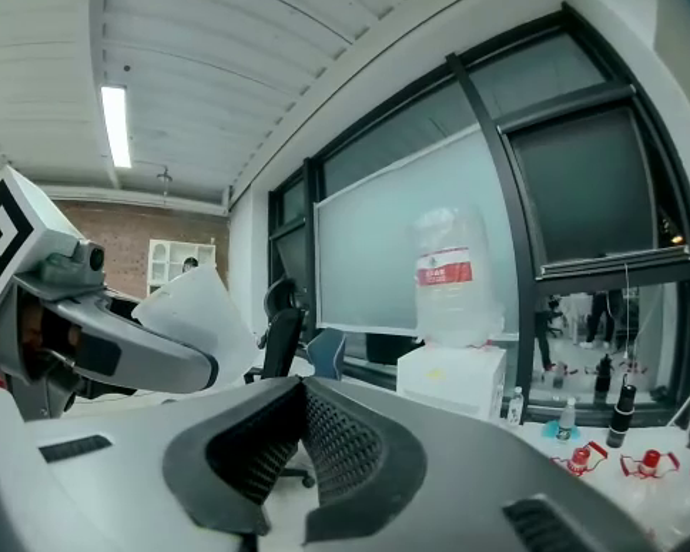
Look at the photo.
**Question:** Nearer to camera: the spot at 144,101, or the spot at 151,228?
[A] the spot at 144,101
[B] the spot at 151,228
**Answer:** A

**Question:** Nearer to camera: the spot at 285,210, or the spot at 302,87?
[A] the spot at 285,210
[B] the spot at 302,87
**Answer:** B

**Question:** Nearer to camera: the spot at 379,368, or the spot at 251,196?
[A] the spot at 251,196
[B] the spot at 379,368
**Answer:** B

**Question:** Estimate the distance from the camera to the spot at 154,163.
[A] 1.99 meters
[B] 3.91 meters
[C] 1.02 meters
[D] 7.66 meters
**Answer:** A

